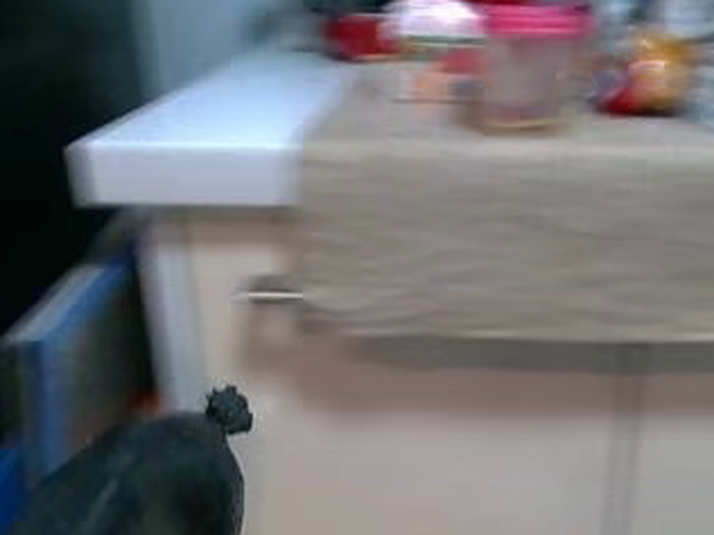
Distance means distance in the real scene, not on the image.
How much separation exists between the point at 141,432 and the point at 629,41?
56.5 centimetres

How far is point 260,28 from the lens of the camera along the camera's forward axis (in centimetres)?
107.4

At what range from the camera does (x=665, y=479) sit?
593 millimetres

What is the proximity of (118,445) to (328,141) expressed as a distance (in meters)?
0.462

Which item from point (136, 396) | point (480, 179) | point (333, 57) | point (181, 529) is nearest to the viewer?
point (181, 529)

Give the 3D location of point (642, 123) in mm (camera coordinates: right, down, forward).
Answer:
(178, -90, 567)

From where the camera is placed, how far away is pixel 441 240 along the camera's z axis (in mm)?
528

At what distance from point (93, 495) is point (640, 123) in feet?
1.777

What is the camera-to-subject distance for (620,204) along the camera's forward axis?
510 millimetres

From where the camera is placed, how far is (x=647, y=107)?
23.16 inches

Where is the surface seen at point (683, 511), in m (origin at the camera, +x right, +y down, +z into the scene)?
(0.222, 0.166, 0.600)

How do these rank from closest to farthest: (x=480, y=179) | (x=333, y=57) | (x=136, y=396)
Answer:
(x=480, y=179)
(x=136, y=396)
(x=333, y=57)

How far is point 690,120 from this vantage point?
573 millimetres

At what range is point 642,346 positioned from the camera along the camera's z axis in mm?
561

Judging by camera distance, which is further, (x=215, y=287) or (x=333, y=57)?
(x=333, y=57)

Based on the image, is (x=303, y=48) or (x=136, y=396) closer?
(x=136, y=396)

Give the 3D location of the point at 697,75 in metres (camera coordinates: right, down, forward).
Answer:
(0.211, -0.120, 0.564)

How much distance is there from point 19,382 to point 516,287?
280mm

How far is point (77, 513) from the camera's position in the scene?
0.238 ft

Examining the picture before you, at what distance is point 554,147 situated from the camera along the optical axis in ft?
1.699

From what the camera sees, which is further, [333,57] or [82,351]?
[333,57]

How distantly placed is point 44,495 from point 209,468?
0.055 feet

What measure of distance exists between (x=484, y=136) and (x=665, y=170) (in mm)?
106
